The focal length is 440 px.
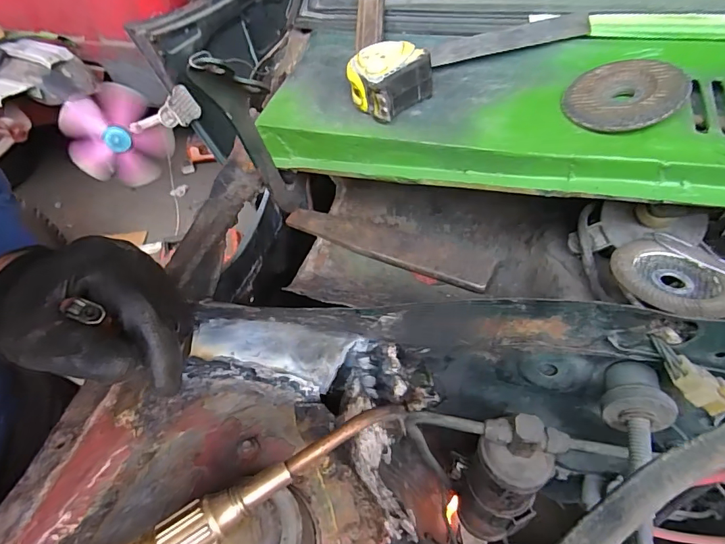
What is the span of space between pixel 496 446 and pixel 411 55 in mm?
336

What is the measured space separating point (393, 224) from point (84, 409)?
13.46 inches

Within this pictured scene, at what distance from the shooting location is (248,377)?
1.128 ft

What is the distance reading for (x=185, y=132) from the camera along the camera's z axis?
2240 mm

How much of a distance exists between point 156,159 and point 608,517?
1510 millimetres

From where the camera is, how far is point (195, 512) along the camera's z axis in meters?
0.21

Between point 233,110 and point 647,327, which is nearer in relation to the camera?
point 647,327

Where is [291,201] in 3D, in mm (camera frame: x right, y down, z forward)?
(-71, -70, 439)

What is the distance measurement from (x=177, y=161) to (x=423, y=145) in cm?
216.2

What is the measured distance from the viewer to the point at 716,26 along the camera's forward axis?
348 mm

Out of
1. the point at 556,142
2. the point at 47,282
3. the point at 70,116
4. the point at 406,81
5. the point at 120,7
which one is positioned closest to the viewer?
the point at 47,282

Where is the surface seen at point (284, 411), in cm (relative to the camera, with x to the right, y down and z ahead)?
(-5.6, 10.0, 31.8)

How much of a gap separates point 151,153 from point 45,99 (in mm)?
452

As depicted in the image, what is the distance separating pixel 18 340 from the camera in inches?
9.19

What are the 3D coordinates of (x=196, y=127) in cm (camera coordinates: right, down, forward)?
(-57.8, -50.2, 154.2)

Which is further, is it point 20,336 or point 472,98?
point 472,98

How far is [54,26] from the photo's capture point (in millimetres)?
1753

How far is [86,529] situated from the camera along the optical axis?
0.26 m

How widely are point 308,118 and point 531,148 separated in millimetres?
201

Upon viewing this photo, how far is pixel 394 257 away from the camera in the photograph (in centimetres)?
46.5

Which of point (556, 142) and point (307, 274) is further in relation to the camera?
point (307, 274)

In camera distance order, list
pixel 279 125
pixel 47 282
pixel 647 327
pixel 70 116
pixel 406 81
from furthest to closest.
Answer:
1. pixel 70 116
2. pixel 279 125
3. pixel 406 81
4. pixel 647 327
5. pixel 47 282

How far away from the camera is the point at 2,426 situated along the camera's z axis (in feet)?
1.38
